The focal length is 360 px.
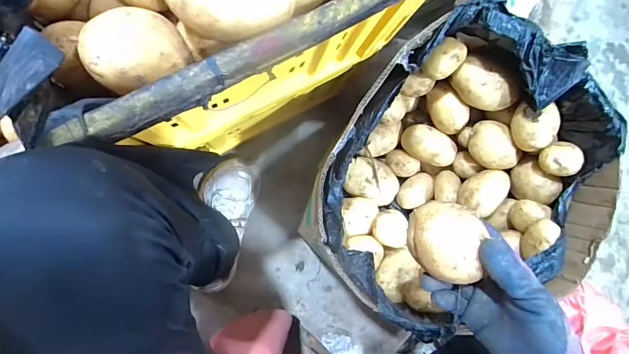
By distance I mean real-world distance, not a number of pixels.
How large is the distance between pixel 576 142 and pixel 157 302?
685 mm

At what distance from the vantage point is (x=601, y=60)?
0.912 m

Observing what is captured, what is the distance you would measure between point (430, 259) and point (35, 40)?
1.148 ft

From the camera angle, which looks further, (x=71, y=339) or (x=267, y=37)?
(x=267, y=37)

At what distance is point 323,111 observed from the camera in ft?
2.458

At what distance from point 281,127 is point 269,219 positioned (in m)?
0.194

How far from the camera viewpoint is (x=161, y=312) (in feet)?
0.869

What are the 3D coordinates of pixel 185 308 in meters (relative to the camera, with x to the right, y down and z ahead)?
(-0.111, 0.112, 0.305)

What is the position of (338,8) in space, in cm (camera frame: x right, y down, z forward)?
(2.0, -14.5, 30.6)

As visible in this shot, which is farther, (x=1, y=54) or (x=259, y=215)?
(x=259, y=215)

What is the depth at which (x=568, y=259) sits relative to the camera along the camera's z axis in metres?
0.571

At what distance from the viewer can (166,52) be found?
0.310m

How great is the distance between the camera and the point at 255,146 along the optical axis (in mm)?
740

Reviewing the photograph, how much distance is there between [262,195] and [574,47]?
57.3 cm

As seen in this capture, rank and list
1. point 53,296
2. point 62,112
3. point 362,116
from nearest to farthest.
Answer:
point 53,296 < point 62,112 < point 362,116

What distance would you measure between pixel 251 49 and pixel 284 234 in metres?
0.502

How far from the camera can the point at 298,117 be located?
76.3 centimetres

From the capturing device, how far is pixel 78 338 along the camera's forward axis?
8.40 inches

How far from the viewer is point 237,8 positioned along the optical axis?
29.6cm

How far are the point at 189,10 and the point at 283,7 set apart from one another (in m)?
0.078

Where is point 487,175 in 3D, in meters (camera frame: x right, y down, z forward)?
(0.309, -0.002, 0.634)

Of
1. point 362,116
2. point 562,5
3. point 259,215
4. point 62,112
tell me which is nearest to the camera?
point 62,112

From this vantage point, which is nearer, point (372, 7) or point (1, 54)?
point (1, 54)
